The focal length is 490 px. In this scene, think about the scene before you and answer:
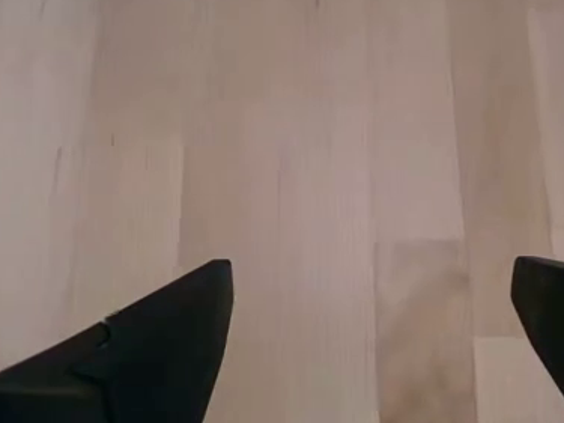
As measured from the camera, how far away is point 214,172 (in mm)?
244

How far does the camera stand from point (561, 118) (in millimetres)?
254

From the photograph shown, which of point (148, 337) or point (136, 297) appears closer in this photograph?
point (148, 337)

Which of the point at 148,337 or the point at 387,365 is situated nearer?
the point at 148,337

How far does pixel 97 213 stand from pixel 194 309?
168 mm

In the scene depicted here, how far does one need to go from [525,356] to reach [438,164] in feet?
0.34

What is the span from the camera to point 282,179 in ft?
0.80

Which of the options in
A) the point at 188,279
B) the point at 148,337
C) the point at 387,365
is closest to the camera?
the point at 148,337

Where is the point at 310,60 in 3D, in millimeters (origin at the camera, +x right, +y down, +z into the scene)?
(16, -80, 257)

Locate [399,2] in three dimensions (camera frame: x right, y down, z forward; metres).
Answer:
(0.066, -0.117, 0.265)

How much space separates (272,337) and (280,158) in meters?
0.09

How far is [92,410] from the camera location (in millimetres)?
60

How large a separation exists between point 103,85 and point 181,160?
0.181 feet

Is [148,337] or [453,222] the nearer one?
[148,337]

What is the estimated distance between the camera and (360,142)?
249mm

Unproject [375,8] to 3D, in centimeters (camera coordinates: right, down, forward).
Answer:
(5.2, -11.2, 26.4)

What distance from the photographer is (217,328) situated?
0.10 metres

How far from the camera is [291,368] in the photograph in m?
0.23

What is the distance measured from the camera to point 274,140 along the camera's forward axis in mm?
248

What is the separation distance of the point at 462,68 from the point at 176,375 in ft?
0.77

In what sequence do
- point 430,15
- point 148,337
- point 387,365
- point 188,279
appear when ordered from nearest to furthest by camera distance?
1. point 148,337
2. point 188,279
3. point 387,365
4. point 430,15

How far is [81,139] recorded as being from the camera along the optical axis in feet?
0.81

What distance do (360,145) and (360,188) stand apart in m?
0.02
